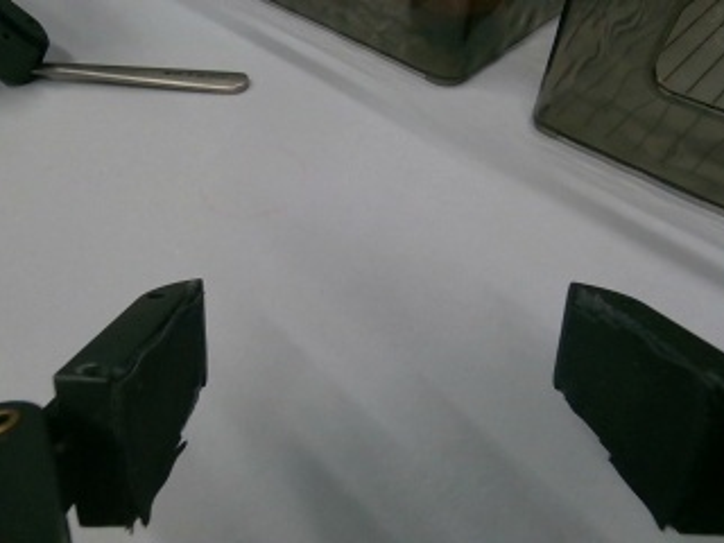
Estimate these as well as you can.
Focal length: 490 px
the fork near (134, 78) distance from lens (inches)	8.5
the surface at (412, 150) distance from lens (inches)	7.4
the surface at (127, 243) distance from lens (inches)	6.3
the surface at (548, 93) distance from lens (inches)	7.2
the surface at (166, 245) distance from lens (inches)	6.3
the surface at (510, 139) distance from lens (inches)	7.5
